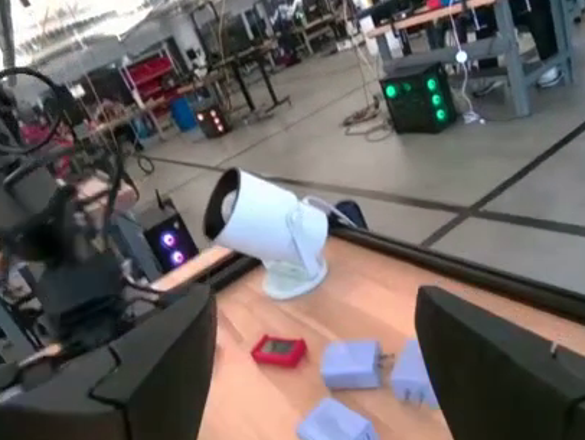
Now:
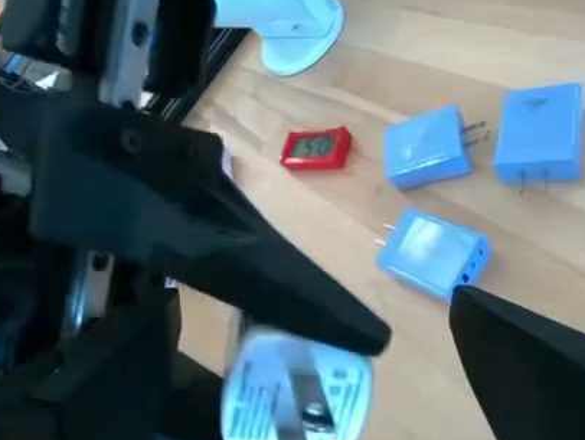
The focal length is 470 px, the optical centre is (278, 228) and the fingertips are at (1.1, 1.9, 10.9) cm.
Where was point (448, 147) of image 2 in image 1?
[364, 365]
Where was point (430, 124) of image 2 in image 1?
[357, 347]
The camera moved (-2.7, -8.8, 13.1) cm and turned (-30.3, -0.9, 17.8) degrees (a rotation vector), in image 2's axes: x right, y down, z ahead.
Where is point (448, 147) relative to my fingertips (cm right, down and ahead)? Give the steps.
Same point in image 1: (364, 365)
Lens distortion: small
With the camera's turn undone = (364, 365) rotated by (30.3, 0.9, -17.8) degrees = (371, 80)
Disparity in x = 371 - 448 = -77 px
Pixels from centre = 371 - 278 = 93 px
Depth = (focal length * move right - pixels from centre * move ahead) / disparity = (470 * (-2.7) - 93 * 13.1) / (-77) = (-1269 - 1218.3) / (-77) = -2487.3 / (-77) = 32.3 cm
Right of the camera = (x - centre x) * depth / focal length = (448 - 278) * 32.3 / 470 = 11.7 cm
Down from the camera = (y - centre y) * depth / focal length = (147 - 228) * 32.3 / 470 = -5.6 cm
From the fingertips = (right, down, depth) - fingertips = (11.7, -5.6, 32.3) - (1.1, 1.9, 10.9) = (10.6, -7.5, 21.4) cm
Would closing now pinch that exact spot? no
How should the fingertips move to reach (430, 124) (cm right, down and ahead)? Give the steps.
Same point in image 1: (357, 347)
Lens distortion: small
With the camera's turn undone = (357, 347) rotated by (30.3, 0.9, -17.8) degrees = (360, 64)
Disparity in x = 360 - 430 = -70 px
Pixels from centre = 360 - 278 = 82 px
Depth = (focal length * move right - pixels from centre * move ahead) / disparity = (470 * (-2.7) - 82 * 13.1) / (-70) = (-1269 - 1074.2) / (-70) = -2343.2 / (-70) = 33.5 cm
Right of the camera = (x - centre x) * depth / focal length = (430 - 278) * 33.5 / 470 = 10.8 cm
Down from the camera = (y - centre y) * depth / focal length = (124 - 228) * 33.5 / 470 = -7.4 cm
From the fingertips = (right, down, depth) - fingertips = (10.8, -7.4, 33.5) - (1.1, 1.9, 10.9) = (9.7, -9.3, 22.6) cm
Would closing now pinch that exact spot? no
